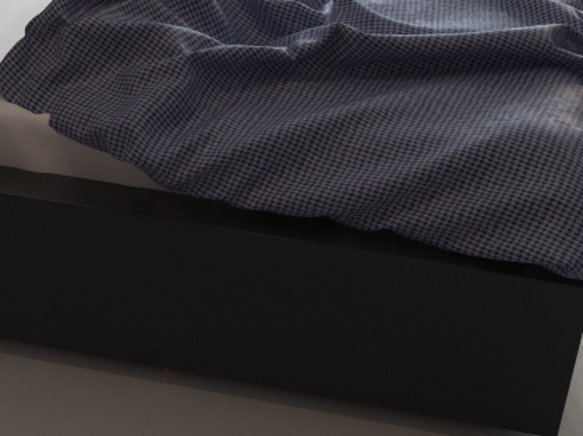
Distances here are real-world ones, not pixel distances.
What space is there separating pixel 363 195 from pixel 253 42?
20.6 inches

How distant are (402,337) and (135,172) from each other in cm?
53

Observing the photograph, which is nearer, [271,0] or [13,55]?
[13,55]

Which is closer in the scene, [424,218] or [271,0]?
[424,218]

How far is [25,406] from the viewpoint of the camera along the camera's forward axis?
213 centimetres

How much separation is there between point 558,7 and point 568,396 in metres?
0.75

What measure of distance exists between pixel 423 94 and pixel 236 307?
0.50 metres

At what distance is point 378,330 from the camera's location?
2120 mm

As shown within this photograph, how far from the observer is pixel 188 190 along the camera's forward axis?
210cm

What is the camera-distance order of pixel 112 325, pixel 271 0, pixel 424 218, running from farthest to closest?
pixel 271 0, pixel 112 325, pixel 424 218

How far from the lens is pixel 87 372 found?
7.31 ft

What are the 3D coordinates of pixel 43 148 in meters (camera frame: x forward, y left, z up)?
(2.15, 0.44, 0.12)

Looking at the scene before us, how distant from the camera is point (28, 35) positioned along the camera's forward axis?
2167 millimetres

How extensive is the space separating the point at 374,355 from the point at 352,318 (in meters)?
0.08

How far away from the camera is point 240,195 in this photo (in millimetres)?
2080

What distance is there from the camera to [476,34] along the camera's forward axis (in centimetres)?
227

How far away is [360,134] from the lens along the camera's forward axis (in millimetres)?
2101

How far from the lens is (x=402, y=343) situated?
212 centimetres

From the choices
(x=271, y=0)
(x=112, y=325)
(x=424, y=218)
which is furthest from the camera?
(x=271, y=0)

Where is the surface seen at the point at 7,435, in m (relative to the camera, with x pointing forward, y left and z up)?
(2.06, 0.47, -0.36)

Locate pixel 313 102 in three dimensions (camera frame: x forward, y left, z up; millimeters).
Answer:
(2197, -38, 206)

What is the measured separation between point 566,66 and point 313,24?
1.57ft
